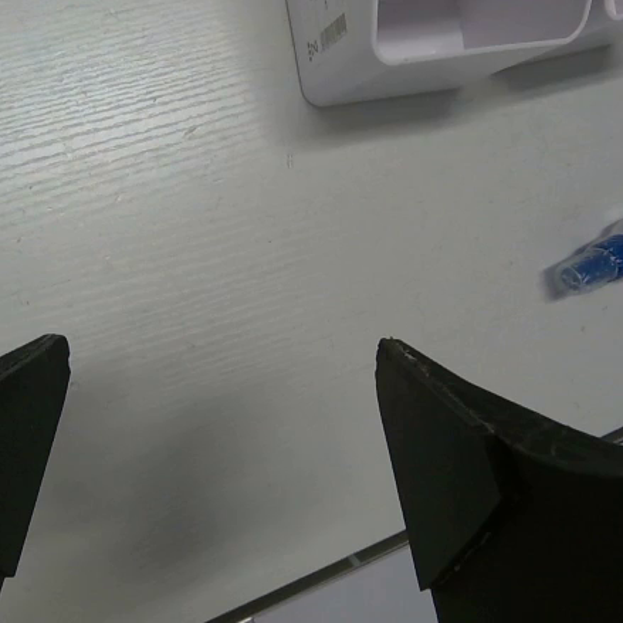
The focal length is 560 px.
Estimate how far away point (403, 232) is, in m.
0.28
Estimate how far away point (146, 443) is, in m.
0.26
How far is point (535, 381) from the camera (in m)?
0.31
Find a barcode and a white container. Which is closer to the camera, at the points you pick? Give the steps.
Barcode: at (337, 30), depth ≈ 21.4 cm
White container: at (393, 19), depth ≈ 27.1 cm
Comparison: 21.4 < 27.1
Answer: barcode
